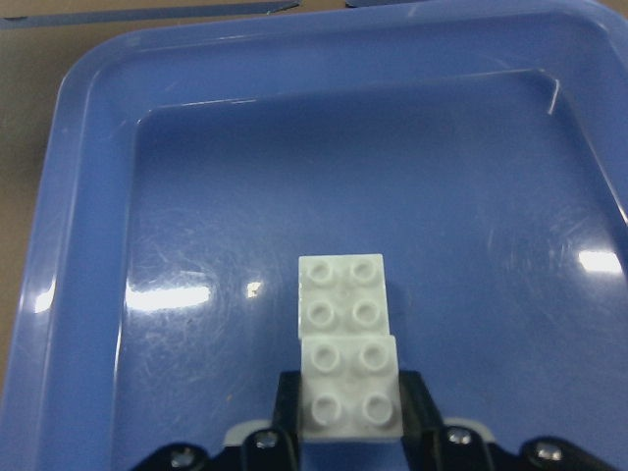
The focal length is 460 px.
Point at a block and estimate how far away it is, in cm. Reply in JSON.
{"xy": [340, 287], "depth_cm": 16.7}
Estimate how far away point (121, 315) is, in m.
0.187
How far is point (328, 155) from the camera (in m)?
0.220
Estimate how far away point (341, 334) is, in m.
0.160
